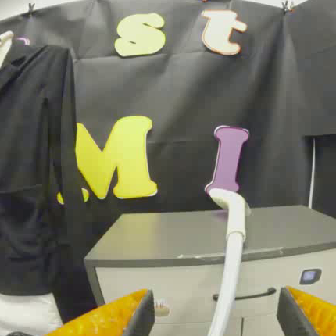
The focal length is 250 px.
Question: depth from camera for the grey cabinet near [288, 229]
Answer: 41.1 cm

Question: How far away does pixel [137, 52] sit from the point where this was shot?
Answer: 82.4 cm

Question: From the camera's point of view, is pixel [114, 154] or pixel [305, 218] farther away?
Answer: pixel [114, 154]

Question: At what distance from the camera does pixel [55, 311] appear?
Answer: 37.5 cm

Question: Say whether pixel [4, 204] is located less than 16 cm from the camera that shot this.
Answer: no

